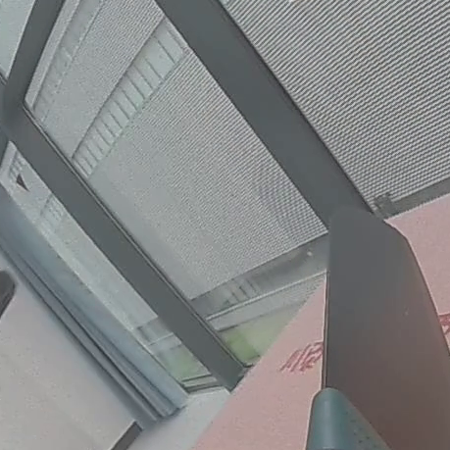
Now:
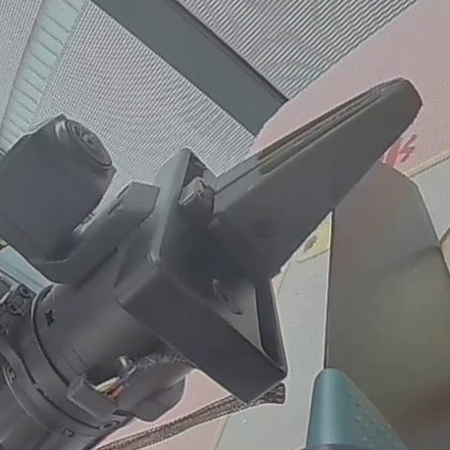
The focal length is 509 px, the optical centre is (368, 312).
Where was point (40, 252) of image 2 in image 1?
moved
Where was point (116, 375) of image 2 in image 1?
moved
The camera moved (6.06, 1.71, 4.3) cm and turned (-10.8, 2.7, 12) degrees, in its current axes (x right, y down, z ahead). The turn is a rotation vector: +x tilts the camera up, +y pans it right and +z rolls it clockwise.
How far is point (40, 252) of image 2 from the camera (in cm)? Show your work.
Match in image 1: it moved, so can't triangulate
Depth ≈ 16.0 cm
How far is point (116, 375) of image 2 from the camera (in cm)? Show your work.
Match in image 1: it moved, so can't triangulate
Depth ≈ 18.0 cm
